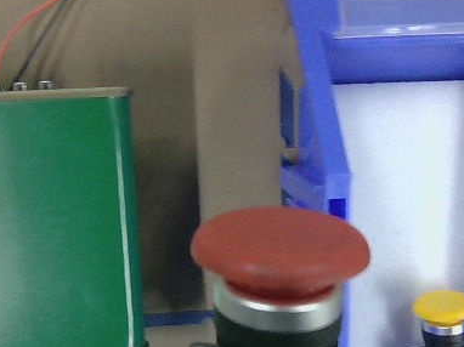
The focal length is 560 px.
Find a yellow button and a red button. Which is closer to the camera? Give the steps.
Yellow button: pixel (443, 308), depth ≈ 35.8 cm
Red button: pixel (276, 254), depth ≈ 13.2 cm
Comparison: 13.2 < 35.8
Closer: red button
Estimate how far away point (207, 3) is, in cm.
36.6
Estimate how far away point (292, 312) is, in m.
0.131
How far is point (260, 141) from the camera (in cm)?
38.6
